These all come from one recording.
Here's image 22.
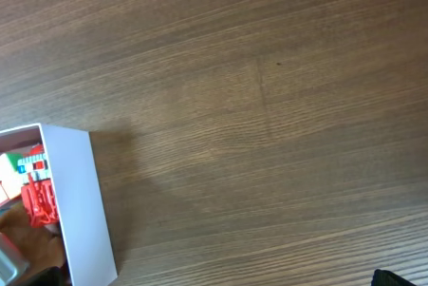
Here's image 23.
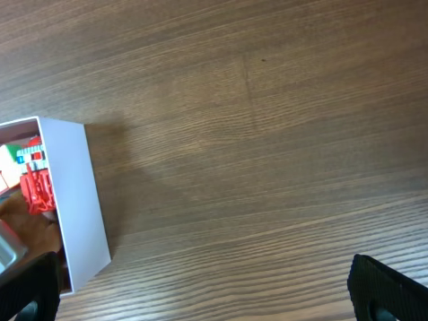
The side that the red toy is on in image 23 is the left.
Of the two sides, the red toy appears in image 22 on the left.
